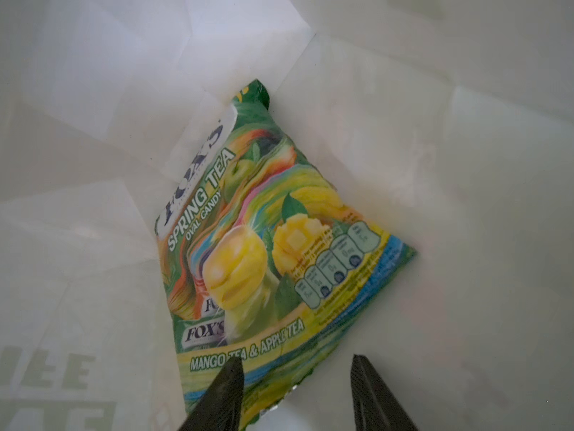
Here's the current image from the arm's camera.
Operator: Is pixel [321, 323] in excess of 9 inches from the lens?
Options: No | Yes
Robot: No
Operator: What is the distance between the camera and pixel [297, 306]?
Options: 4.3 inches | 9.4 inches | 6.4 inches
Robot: 4.3 inches
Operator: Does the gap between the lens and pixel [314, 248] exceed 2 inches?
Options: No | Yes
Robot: Yes
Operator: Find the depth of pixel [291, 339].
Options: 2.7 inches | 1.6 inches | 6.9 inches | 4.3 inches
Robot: 4.3 inches
